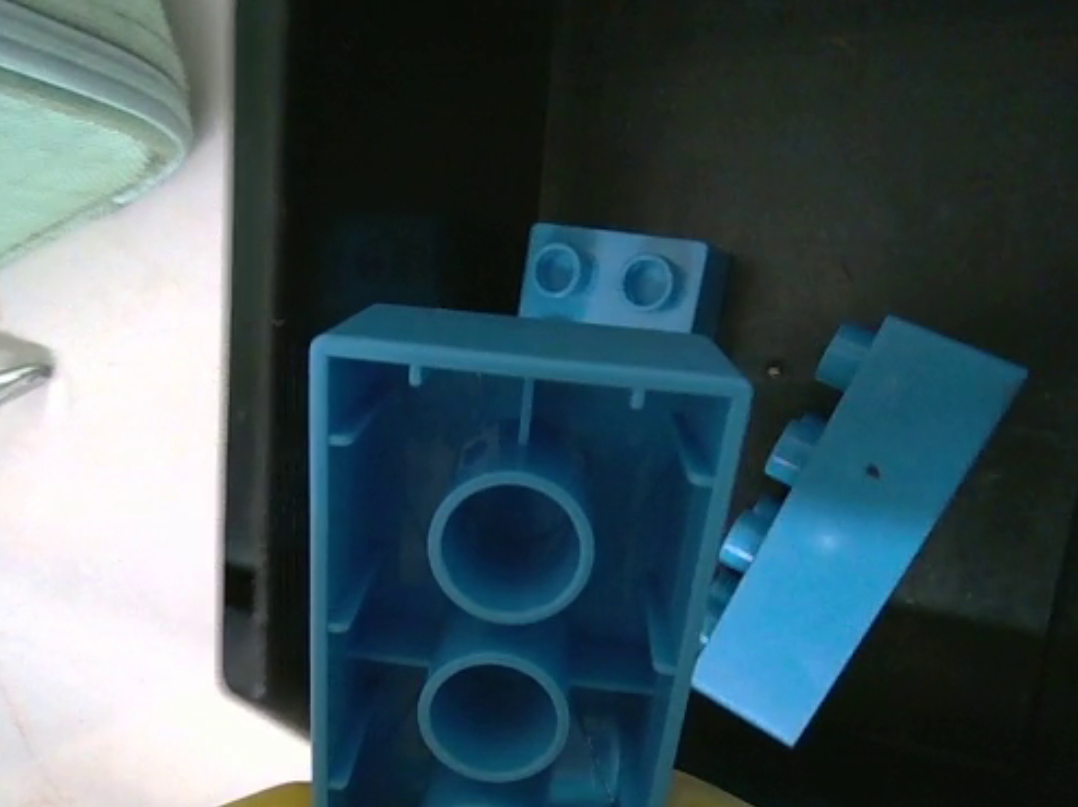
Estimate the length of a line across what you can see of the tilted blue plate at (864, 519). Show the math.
Actual size: about 6.2 cm
Edges: (723, 705), (942, 337)
Size in pixels = sqrt((942 - 723)^2 + (705 - 337)^2) = 428 px
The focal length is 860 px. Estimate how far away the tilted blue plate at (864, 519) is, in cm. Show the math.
Depth = focal length * actual size / size in pixels = 860 * 6.2 / 428 = 12.5 cm
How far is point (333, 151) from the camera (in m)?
0.12
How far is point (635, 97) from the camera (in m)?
0.16
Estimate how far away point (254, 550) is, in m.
0.12
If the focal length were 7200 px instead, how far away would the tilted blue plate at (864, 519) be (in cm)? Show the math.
Depth = focal length * actual size / size in pixels = 7200 * 6.2 / 428 = 104.3 cm
